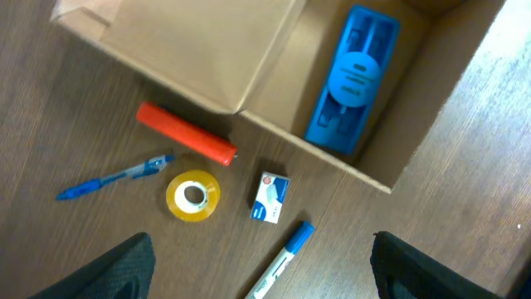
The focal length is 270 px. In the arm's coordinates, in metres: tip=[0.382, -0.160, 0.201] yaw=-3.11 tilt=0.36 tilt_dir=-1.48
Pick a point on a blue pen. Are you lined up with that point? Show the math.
Blue pen: pixel (116, 176)
Going straight down, the gripper lands at: (269, 161)
Gap right in the image ≈ -0.171 m
Gap up in the image ≈ -0.018 m
Image right, in the arm's axes = (cos(yaw), sin(yaw)) = (cos(-3.11), sin(-3.11)) = (-1.000, -0.032)
Image up, in the arm's axes = (-sin(yaw), cos(yaw)) = (0.032, -1.000)
Move = gap right × image right + gap up × image up = -0.171 × (-1.000, -0.032) + (-0.018) × (0.032, -1.000) = (0.170, 0.023) m
Goal = tip + move = (0.382, -0.160) + (0.170, 0.023) = (0.552, -0.137) m
Distance to move = √(0.170² + 0.023²) = 0.172 m
Lined up (within 0.02 m)? 0.172 ≥ 0.02, so no
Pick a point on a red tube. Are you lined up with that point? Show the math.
Red tube: pixel (187, 132)
Going straight down, the gripper lands at: (269, 161)
Gap right in the image ≈ -0.081 m
Gap up in the image ≈ 0.033 m
Image right, in the arm's axes = (cos(yaw), sin(yaw)) = (cos(-3.11), sin(-3.11)) = (-1.000, -0.032)
Image up, in the arm's axes = (-sin(yaw), cos(yaw)) = (0.032, -1.000)
Move = gap right × image right + gap up × image up = -0.081 × (-1.000, -0.032) + 0.033 × (0.032, -1.000) = (0.082, -0.030) m
Goal = tip + move = (0.382, -0.160) + (0.082, -0.030) = (0.464, -0.190) m
Distance to move = √(0.082² + (-0.030)²) = 0.087 m
Lined up (within 0.02 m)? 0.087 ≥ 0.02, so no
